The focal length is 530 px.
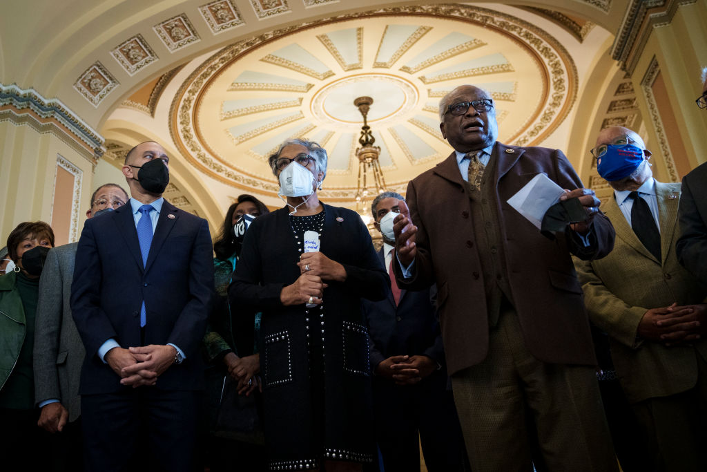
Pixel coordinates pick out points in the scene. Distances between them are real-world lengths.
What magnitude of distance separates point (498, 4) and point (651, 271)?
525cm

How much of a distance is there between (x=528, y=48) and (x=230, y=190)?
5.89 metres

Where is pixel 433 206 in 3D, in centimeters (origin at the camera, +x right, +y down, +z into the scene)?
(28, -11, 188)

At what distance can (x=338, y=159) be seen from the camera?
33.7ft

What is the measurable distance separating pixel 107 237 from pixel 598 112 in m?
7.75

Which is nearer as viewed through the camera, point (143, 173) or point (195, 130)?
point (143, 173)

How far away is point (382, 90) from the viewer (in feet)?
27.2

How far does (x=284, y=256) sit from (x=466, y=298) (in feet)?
2.53

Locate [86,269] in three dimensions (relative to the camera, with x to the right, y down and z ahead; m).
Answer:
(-1.00, 0.13, 1.97)

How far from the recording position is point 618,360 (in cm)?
212

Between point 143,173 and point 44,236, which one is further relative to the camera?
point 44,236

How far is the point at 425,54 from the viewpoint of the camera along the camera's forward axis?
751cm

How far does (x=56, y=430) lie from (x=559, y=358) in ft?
6.19

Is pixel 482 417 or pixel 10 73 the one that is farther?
pixel 10 73

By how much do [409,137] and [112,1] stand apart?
555 cm

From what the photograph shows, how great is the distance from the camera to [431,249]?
1880 millimetres

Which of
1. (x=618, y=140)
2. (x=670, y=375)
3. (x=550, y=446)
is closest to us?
(x=550, y=446)

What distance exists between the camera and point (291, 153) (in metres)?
2.30

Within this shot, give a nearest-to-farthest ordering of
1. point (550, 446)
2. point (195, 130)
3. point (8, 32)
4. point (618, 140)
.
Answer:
point (550, 446) → point (618, 140) → point (8, 32) → point (195, 130)

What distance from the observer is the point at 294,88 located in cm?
804

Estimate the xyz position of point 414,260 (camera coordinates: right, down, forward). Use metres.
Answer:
(0.21, 0.08, 1.78)

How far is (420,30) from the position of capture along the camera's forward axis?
23.1 ft

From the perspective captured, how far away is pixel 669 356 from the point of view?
1.97 metres
